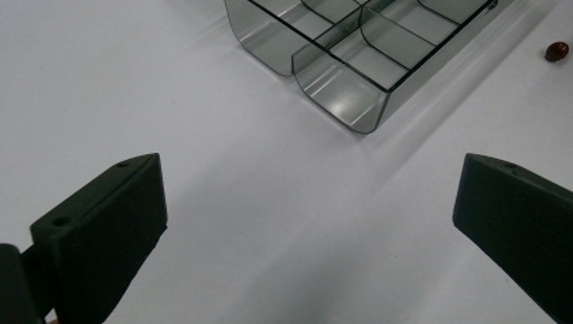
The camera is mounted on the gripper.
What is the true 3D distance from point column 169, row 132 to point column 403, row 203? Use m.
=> roughly 0.138 metres
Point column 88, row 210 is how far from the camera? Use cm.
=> About 6.2 centimetres from the camera.
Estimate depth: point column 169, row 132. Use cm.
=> I'd say 18.3 centimetres.
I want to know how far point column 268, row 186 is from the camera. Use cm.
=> 16.4 centimetres or so.
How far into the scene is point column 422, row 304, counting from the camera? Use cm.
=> Its depth is about 13.4 centimetres.
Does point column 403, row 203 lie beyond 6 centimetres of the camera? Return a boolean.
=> True
